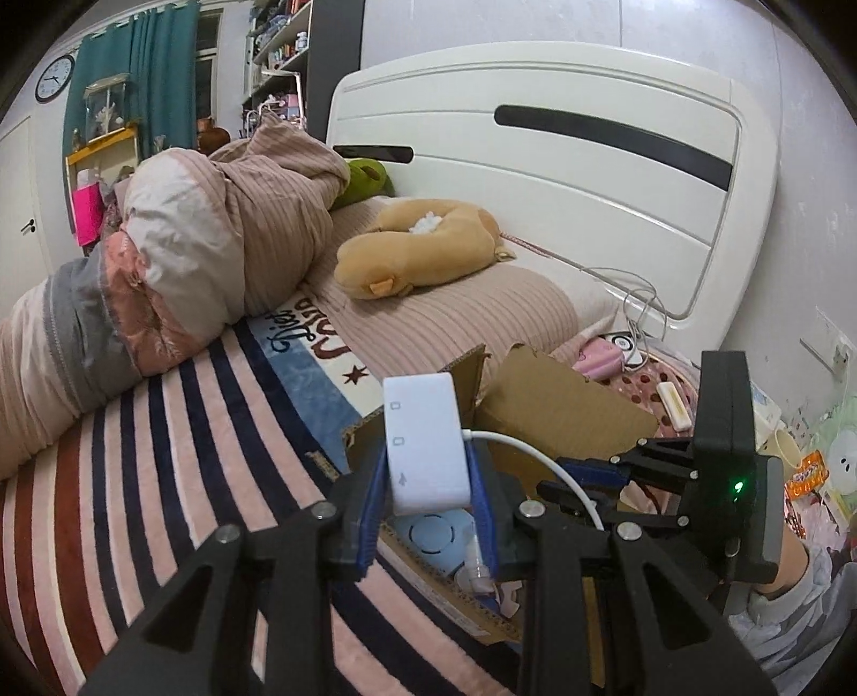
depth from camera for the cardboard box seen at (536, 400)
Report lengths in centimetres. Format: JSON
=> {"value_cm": 25.9}
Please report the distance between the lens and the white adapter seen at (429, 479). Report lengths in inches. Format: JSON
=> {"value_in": 4.3}
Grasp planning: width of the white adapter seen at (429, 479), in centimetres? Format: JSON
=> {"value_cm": 2.7}
